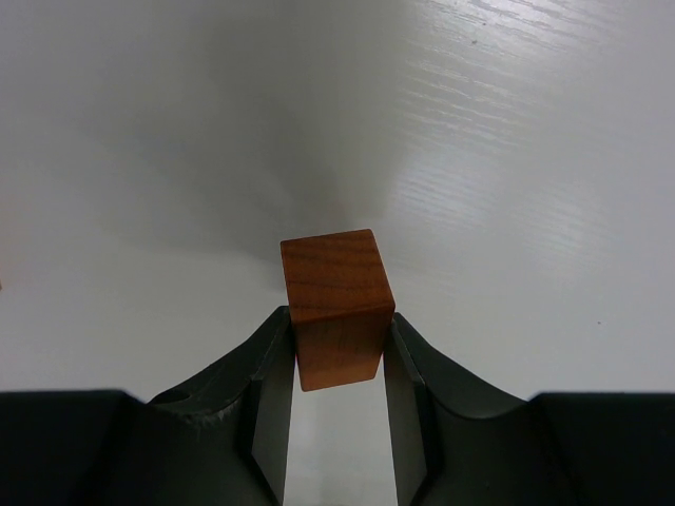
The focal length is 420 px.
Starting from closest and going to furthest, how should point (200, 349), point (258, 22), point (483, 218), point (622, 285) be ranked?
point (258, 22) < point (483, 218) < point (622, 285) < point (200, 349)

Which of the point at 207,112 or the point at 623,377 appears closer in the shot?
the point at 207,112

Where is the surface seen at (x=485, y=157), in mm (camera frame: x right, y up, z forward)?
(49, 35, 145)

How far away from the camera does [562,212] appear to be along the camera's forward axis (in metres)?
0.160

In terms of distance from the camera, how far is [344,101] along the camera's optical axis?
0.132 metres

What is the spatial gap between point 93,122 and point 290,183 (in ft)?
0.225

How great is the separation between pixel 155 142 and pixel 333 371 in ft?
0.329

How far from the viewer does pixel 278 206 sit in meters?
0.160

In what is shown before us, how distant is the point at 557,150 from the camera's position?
14.3 cm

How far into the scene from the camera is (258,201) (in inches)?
6.23

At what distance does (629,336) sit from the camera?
21.0 cm

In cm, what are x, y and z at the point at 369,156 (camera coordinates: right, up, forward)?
(0.9, 3.6, 14.5)

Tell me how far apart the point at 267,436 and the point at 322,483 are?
0.981 feet

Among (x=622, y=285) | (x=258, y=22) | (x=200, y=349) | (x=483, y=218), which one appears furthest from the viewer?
(x=200, y=349)

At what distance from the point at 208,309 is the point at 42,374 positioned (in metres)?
0.126

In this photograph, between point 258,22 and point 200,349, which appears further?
point 200,349

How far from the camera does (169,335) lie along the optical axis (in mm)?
214

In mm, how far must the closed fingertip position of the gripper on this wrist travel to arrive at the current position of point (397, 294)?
50

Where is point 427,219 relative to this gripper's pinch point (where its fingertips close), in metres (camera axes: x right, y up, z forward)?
(0.035, 0.037, 0.014)

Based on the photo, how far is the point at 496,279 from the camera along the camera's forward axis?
0.605 feet

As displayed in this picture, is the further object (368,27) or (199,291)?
(199,291)

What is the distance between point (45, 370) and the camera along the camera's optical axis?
238 millimetres

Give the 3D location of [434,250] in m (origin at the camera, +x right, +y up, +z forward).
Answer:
(0.037, 0.003, 0.173)

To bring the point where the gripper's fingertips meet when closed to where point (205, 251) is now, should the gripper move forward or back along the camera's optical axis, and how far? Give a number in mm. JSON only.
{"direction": "forward", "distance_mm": 26}

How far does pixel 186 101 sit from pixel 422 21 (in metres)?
0.077

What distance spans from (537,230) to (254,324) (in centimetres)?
13.7

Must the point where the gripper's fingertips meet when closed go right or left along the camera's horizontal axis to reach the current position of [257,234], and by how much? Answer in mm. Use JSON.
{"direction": "left", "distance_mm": 33}
